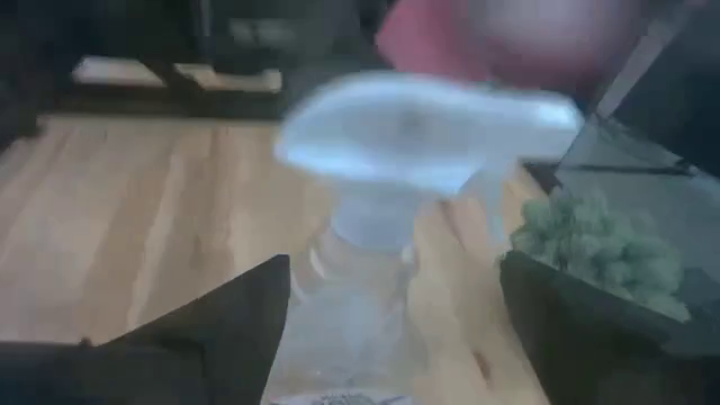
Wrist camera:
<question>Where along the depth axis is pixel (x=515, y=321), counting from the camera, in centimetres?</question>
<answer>Roughly 9.8cm.</answer>
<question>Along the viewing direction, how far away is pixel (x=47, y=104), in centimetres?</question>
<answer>Estimated at 52.2cm.</answer>
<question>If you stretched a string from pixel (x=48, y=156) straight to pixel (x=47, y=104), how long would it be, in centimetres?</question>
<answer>Best guess: 12.5cm.</answer>
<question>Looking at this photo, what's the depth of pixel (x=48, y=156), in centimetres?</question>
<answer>It's 45.4cm away.</answer>
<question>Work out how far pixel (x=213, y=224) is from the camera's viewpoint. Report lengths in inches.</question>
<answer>Roughly 16.4in from the viewpoint.</answer>
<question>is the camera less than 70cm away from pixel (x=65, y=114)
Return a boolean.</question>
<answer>true</answer>
